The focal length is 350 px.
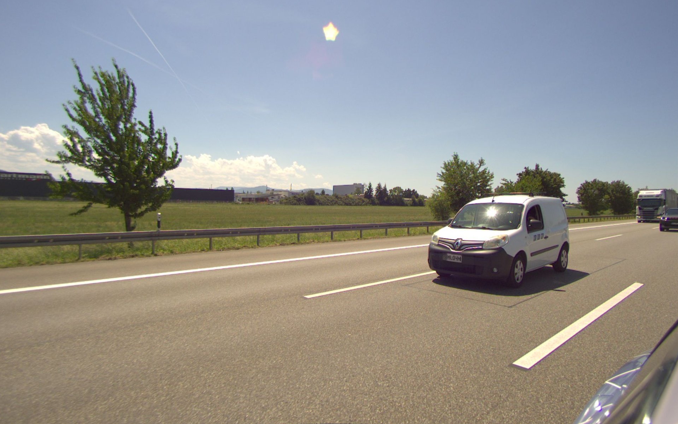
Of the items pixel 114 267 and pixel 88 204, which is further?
pixel 88 204

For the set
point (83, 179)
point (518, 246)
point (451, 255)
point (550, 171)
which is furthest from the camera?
point (550, 171)

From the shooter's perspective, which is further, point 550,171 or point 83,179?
point 550,171

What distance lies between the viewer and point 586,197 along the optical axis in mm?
67956

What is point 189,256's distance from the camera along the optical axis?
1087cm

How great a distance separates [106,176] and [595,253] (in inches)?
733

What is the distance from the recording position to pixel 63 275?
7.79m

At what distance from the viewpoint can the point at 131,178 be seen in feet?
50.6

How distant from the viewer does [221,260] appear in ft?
32.9

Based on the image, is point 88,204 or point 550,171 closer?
point 88,204

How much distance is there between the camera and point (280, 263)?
31.5ft

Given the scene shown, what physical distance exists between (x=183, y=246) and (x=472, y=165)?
94.2 ft

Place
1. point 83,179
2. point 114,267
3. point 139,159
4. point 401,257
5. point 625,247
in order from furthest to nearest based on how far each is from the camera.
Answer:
point 139,159 > point 83,179 > point 625,247 > point 401,257 > point 114,267

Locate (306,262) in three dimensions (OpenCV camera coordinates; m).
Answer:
(-0.90, 1.35, 9.67)

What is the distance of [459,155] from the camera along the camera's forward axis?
118 feet

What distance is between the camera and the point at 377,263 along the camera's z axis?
9.50 metres

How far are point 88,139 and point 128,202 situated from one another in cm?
306

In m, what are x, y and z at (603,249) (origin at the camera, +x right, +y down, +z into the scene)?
(9.54, 1.31, 12.80)

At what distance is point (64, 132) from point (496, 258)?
1629 cm

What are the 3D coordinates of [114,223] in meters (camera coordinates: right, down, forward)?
(-25.40, 1.22, 39.48)

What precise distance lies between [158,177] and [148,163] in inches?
68.8

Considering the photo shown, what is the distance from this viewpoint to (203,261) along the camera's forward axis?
982 centimetres

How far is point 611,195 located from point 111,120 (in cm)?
8312
